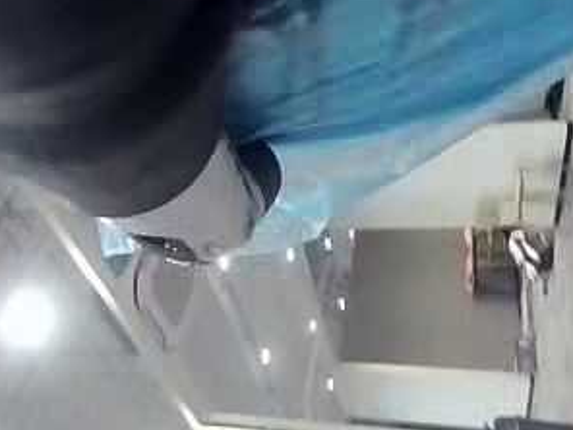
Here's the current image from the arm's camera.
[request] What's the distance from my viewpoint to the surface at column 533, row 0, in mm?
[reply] Around 168 mm
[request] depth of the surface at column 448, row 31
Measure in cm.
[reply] Around 16.7 cm
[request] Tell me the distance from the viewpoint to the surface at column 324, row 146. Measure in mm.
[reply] Around 185 mm
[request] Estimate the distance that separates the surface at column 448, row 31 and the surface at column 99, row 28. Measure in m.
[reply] Around 0.103 m
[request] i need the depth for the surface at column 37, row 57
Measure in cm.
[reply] Around 8.9 cm
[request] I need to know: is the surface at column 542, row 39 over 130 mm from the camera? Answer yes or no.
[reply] Yes
